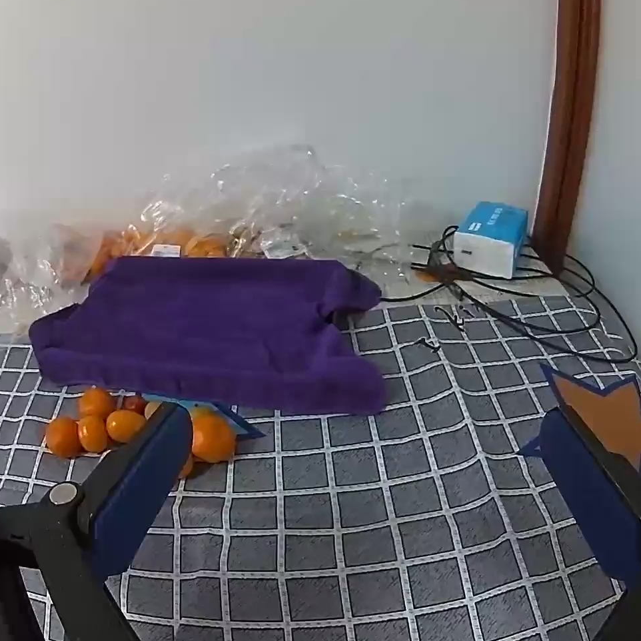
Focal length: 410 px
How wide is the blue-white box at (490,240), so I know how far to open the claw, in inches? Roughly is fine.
The real width of the blue-white box at (490,240) is roughly 4 inches.
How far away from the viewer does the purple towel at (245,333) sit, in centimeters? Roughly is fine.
The z-distance from the camera to the purple towel at (245,333) is 44 centimeters.
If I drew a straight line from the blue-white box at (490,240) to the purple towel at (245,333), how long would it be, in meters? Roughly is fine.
The 3D distance between the blue-white box at (490,240) and the purple towel at (245,333) comes to 0.34 meters.
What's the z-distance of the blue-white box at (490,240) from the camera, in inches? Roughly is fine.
The estimated depth of the blue-white box at (490,240) from the camera is 21 inches.
